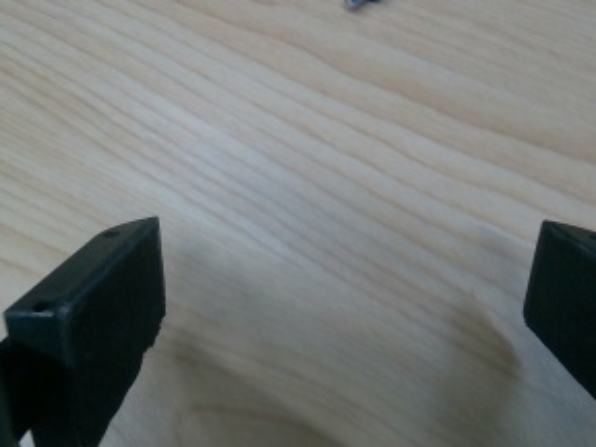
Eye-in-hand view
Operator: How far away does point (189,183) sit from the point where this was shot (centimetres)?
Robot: 12.8 cm
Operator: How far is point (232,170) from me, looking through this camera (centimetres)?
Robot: 13.0 cm
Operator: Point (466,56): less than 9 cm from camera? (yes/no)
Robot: no
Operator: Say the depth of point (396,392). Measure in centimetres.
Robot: 10.2 cm
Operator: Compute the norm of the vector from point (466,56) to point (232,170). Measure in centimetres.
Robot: 8.9 cm
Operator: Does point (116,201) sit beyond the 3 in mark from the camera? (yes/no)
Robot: yes
